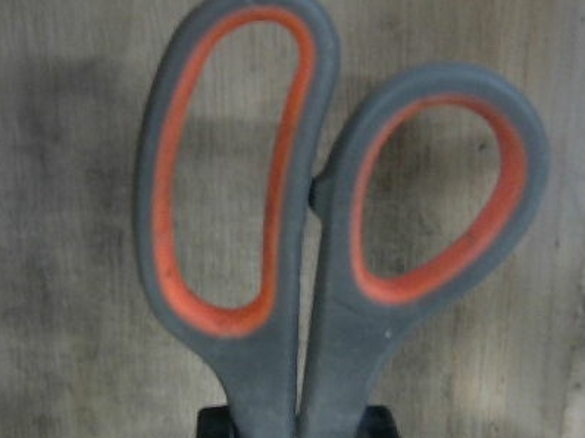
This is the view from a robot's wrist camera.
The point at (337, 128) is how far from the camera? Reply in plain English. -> That's 18 centimetres.
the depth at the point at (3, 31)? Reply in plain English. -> Roughly 17 centimetres.
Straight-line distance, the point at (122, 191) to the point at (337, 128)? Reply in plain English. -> 6 centimetres or so.
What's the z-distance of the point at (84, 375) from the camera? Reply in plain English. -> It's about 19 centimetres away.
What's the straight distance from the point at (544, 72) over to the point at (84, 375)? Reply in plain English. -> It comes to 15 centimetres.
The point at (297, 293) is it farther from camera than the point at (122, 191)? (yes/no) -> No
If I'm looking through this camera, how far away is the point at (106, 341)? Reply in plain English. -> 19 centimetres, roughly.
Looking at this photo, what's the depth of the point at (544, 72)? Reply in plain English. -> That's 18 centimetres.
